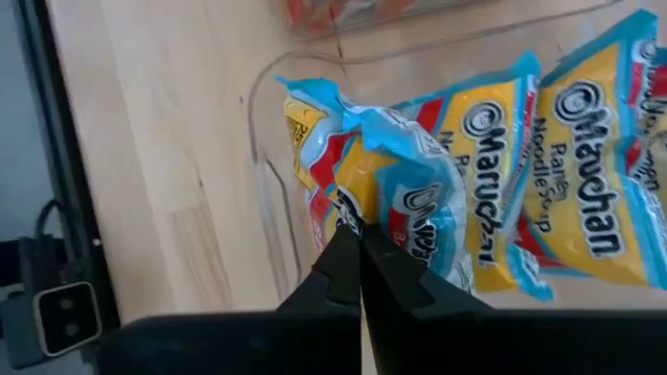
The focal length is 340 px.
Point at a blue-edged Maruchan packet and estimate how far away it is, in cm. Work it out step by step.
Pixel: (594, 214)
Edge pixels: (593, 41), (593, 276)
Apparent size = 276 - 41 = 235 px
Real size ~ 12.3 cm
Depth = focal length * real size / apparent size = 340 * 12.3 / 235 = 17.8 cm
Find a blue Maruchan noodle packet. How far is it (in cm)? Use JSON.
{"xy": [475, 115], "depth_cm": 18.7}
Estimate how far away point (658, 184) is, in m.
0.169
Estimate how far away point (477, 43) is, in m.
0.268
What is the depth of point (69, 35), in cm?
29.4
